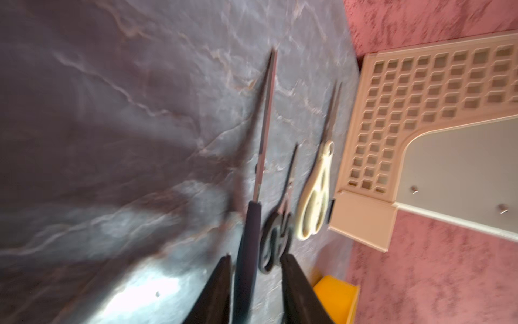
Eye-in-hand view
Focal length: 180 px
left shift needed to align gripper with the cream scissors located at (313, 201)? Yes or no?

No.

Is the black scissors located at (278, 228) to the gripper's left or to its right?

right

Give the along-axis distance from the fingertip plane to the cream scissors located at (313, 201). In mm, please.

120

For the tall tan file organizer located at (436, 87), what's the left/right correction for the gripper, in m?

0.280 to the right

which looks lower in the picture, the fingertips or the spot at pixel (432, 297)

The spot at pixel (432, 297).

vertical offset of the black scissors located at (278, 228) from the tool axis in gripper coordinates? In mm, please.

44 down

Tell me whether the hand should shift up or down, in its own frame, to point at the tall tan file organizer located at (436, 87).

up

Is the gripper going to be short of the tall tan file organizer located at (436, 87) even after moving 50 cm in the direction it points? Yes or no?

No.

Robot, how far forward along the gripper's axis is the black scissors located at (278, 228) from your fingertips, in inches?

2.6

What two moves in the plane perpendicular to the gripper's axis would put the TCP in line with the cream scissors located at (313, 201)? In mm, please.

72 to the right and 59 down

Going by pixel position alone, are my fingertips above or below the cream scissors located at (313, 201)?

Below.

